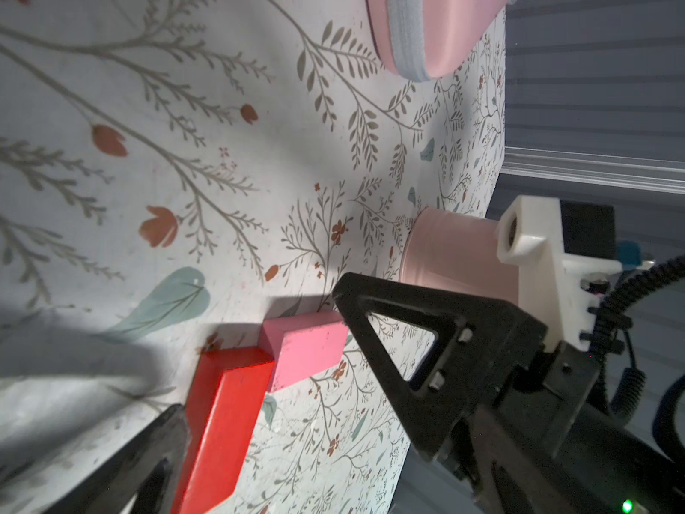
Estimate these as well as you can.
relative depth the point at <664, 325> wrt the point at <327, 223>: 0.319 meters
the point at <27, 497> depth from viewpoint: 0.074 meters
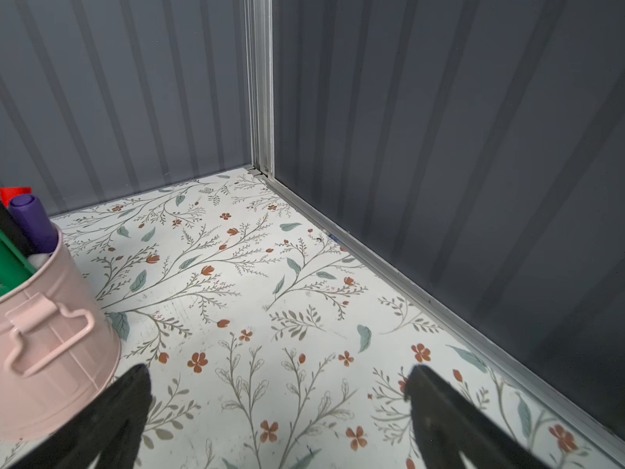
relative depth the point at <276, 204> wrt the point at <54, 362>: 0.316 meters
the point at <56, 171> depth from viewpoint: 0.360 meters
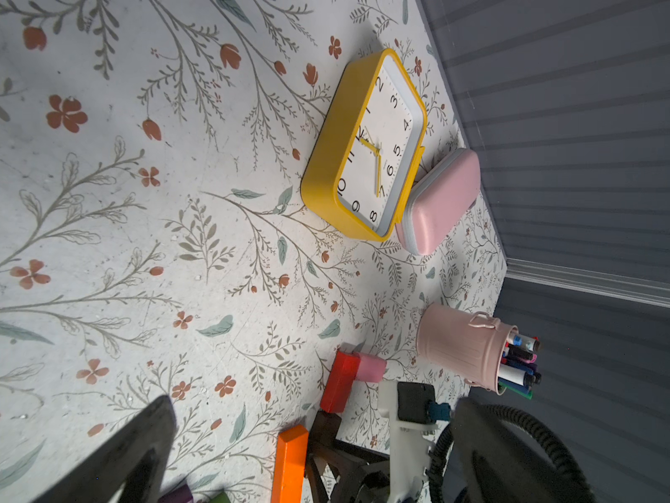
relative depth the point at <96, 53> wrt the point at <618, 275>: -0.532 meters
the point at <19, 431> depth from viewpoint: 0.138 meters
